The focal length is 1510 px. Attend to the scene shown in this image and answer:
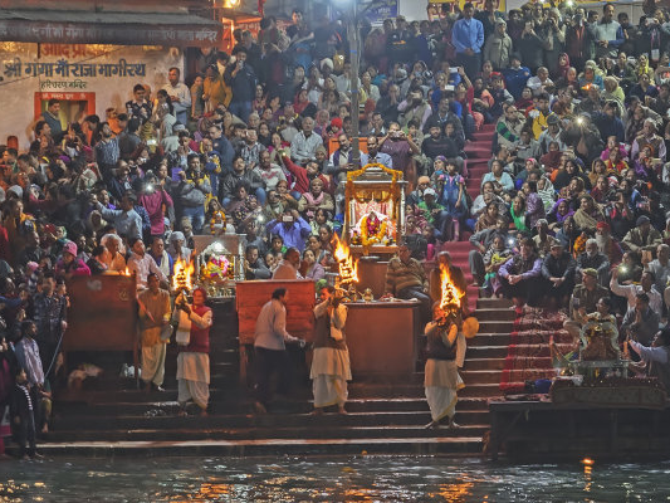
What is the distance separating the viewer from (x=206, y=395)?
63.7 feet

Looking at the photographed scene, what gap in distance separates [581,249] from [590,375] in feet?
17.3

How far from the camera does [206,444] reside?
60.4 feet

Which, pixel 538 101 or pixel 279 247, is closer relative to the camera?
pixel 279 247

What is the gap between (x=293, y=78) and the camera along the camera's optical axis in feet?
99.7

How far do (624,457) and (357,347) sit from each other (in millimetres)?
4245

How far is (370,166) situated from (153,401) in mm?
5231

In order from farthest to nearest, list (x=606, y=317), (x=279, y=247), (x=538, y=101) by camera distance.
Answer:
1. (x=538, y=101)
2. (x=279, y=247)
3. (x=606, y=317)

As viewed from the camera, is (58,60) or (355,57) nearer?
(355,57)

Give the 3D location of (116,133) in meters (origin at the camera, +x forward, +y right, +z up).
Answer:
(28.28, -4.10, 2.20)

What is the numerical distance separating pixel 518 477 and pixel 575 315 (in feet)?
15.5

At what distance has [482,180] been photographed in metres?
26.7

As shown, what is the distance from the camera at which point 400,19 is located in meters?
31.8

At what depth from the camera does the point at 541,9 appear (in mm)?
31562

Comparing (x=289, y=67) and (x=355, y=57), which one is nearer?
(x=355, y=57)

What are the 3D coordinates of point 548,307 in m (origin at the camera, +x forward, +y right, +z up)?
(21.41, 3.03, -0.79)

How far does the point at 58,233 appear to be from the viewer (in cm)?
2242

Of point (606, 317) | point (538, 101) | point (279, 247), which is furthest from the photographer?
point (538, 101)

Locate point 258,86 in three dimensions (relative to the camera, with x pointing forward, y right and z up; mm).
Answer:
(29725, -1510, 3255)

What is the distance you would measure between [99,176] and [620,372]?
1077cm

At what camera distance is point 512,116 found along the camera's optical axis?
90.9 feet

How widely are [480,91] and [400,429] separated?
12419mm

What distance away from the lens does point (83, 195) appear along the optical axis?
2358 cm
